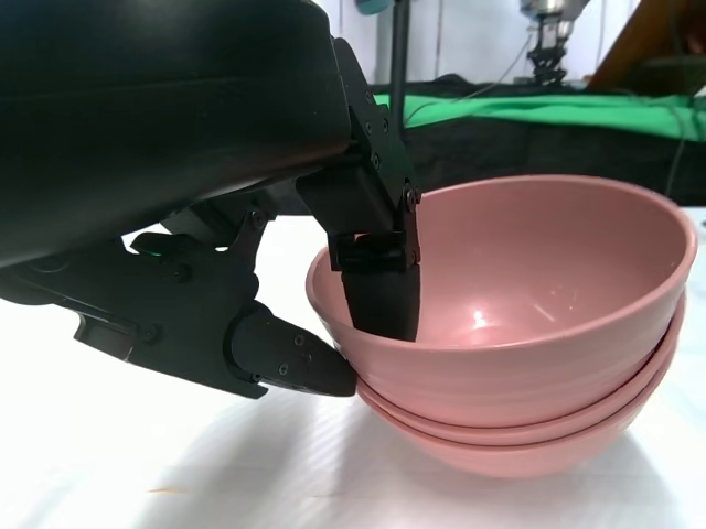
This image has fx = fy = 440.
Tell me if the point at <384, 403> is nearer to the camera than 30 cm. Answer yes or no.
yes
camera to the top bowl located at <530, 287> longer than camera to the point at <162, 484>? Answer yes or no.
yes
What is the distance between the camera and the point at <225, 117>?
Roughly 6.7 cm from the viewpoint.
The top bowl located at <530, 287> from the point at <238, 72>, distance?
It's about 16.2 cm.
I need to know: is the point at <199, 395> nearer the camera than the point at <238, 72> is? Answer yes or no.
no
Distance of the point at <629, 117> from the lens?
Roughly 69.7 cm.
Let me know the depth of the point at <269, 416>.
Its depth is about 19.6 cm.
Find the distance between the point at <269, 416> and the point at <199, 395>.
About 4.1 cm.
